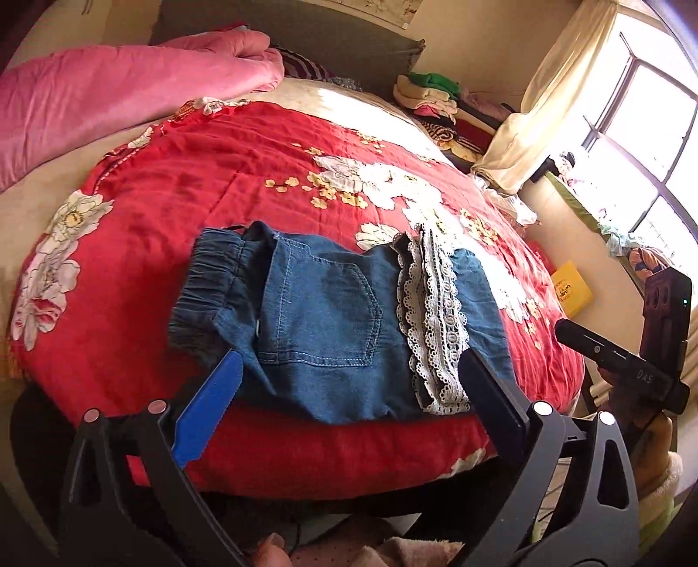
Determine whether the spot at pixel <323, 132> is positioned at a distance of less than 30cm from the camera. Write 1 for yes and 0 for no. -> 0
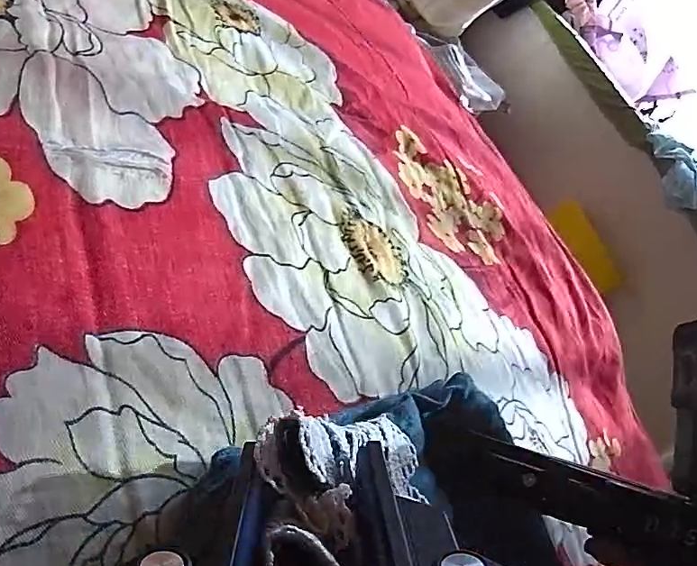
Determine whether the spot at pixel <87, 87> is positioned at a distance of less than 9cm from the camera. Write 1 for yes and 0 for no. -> 0
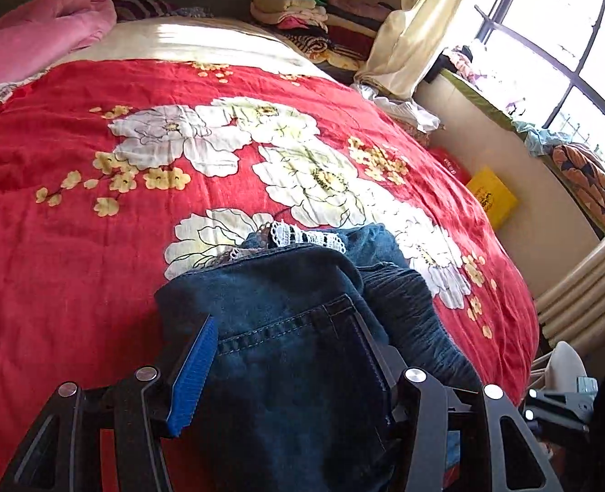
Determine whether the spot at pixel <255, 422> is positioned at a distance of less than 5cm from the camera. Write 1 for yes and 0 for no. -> 0
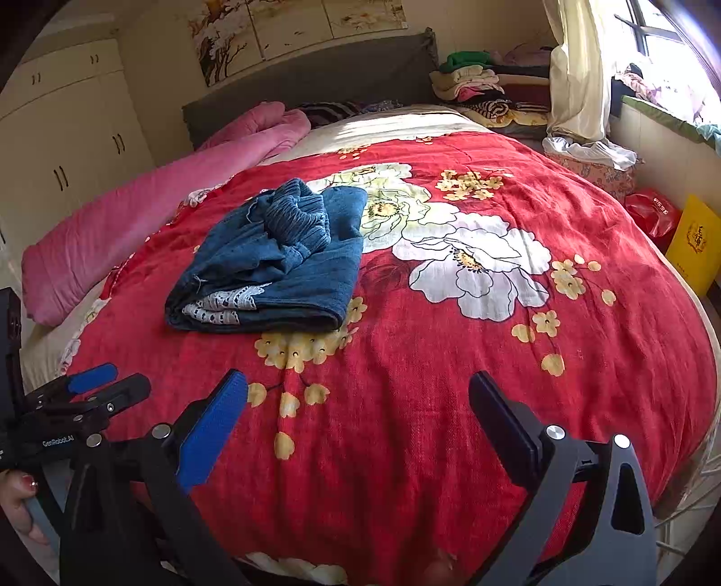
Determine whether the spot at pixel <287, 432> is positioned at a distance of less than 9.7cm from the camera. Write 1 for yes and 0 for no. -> 0
